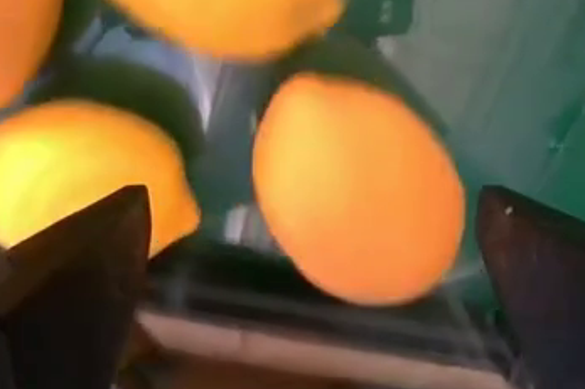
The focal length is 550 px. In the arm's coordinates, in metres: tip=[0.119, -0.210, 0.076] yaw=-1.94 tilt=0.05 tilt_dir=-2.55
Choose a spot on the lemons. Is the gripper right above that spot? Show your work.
Lemons: at (359, 182)
Going straight down, the gripper lands at: (302, 137)
Offset right in the image ≈ 0.015 m
Offset up in the image ≈ -0.011 m
Image right, in the arm's axes = (cos(yaw), sin(yaw)) = (cos(-1.94), sin(-1.94)) = (-0.361, -0.933)
Image up, in the arm's axes = (-sin(yaw), cos(yaw)) = (0.933, -0.361)
Move = offset right × image right + offset up × image up = 0.015 × (-0.361, -0.933) + (-0.011) × (0.933, -0.361) = (-0.016, -0.010) m
Goal = tip + move = (0.119, -0.210) + (-0.016, -0.010) = (0.103, -0.220) m
Length of the move = √((-0.016)² + (-0.010)²) = 0.019 m
Lined up (within 0.02 m)? 0.019 < 0.02, so yes
